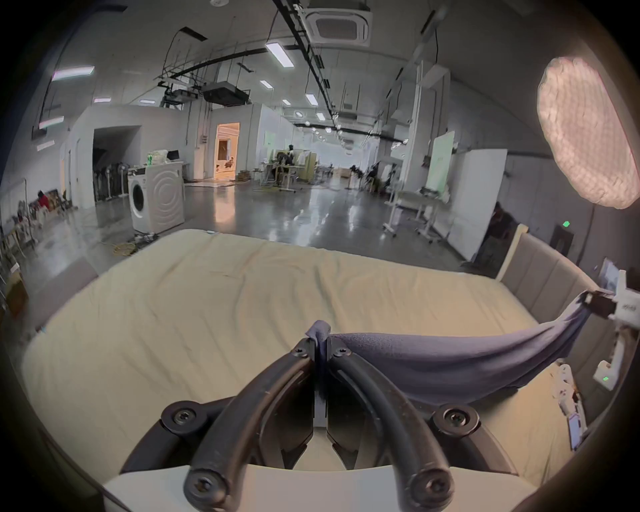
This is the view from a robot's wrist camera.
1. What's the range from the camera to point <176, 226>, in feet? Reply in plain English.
Estimated at 6.7ft.
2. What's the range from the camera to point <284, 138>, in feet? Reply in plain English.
Estimated at 21.6ft.
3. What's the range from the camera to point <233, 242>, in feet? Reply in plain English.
Estimated at 2.7ft.
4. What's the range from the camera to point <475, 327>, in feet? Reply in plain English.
Estimated at 1.6ft.
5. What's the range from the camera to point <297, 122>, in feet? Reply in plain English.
Estimated at 20.6ft.
